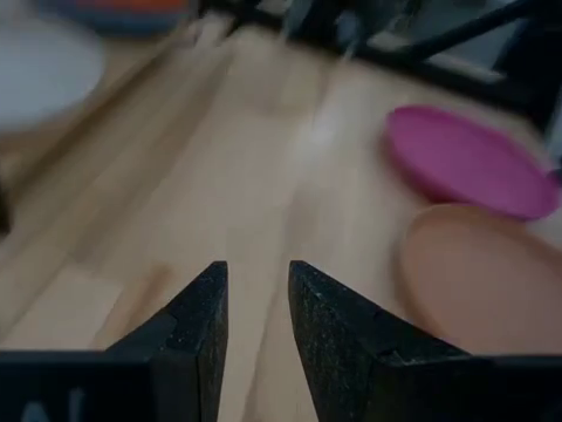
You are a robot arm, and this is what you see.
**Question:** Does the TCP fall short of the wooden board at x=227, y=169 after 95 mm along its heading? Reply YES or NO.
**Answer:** YES

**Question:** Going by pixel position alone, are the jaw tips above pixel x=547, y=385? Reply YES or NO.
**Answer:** YES

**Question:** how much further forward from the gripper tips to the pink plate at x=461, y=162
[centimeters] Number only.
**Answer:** 34.3

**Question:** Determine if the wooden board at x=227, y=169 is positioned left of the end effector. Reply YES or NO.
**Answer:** YES

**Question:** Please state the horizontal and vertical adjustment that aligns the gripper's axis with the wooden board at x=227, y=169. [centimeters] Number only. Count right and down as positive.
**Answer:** [-1.2, 2.2]

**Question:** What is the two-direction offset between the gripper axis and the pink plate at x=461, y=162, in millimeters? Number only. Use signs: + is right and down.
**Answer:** [264, 38]

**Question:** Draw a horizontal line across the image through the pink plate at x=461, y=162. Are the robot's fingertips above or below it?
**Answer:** below

